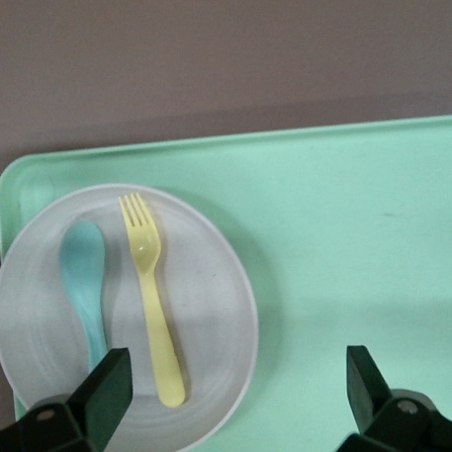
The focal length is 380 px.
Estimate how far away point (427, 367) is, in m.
0.262
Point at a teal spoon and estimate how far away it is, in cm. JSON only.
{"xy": [82, 241], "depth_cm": 27.4}
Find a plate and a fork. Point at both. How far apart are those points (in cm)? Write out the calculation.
Plate: pixel (201, 276), depth: about 27.7 cm
Fork: pixel (144, 239), depth: about 27.4 cm
Offset across the image: about 4.8 cm
Depth offset = 27.7 - 27.4 = 0.3 cm
Total distance = sqrt(offset across the image^2 + depth offset^2) = sqrt(4.8^2 + 0.3^2) = 4.8 cm
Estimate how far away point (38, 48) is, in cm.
29.3
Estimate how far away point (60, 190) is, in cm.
29.4
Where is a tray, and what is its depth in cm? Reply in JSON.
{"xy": [377, 234], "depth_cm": 26.3}
